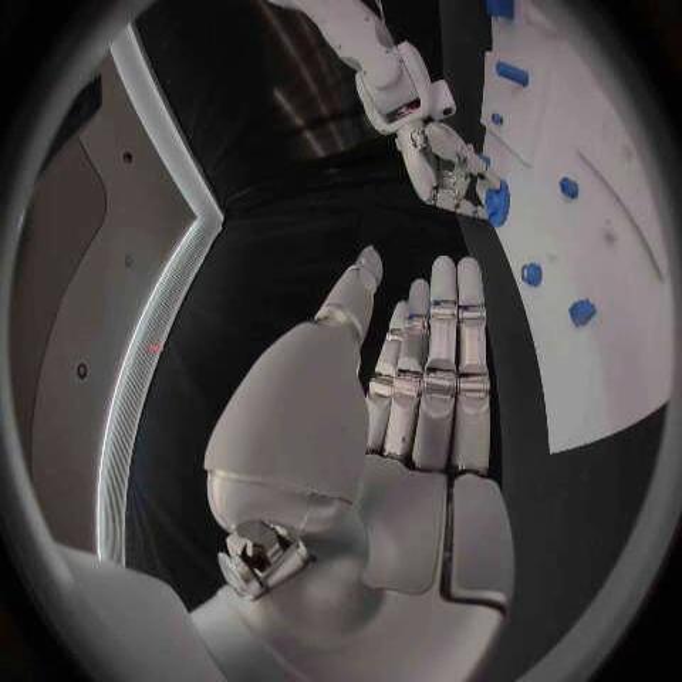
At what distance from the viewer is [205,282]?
1.206 meters

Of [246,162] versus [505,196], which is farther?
[246,162]

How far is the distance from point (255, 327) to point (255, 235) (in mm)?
683

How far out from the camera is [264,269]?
1078mm

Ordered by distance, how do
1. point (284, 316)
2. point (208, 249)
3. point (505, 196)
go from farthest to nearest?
point (208, 249) → point (284, 316) → point (505, 196)

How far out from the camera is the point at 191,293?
1210 millimetres

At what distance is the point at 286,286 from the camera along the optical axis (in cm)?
98.5

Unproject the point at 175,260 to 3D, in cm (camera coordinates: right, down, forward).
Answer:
(-126.9, -48.8, 107.8)

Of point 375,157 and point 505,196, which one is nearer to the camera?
point 505,196

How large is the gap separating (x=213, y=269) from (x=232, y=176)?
0.627 meters

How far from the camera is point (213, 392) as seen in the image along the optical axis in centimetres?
84.6

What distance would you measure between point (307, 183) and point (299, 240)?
0.510 m

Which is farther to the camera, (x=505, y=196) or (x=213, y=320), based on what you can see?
(x=213, y=320)

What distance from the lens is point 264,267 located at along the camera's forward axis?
1.086 meters

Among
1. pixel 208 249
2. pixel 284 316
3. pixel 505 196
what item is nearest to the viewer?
pixel 505 196

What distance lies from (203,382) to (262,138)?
1.328 meters

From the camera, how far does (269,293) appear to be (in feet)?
3.263

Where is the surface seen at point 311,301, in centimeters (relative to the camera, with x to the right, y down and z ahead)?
(-15.6, -15.2, 90.6)

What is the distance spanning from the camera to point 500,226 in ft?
0.733

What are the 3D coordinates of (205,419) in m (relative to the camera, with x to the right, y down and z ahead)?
(-0.701, 0.312, 0.801)

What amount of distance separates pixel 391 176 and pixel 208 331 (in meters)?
1.421

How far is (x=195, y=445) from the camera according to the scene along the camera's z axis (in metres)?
0.759

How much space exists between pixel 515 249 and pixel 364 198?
112.9 centimetres
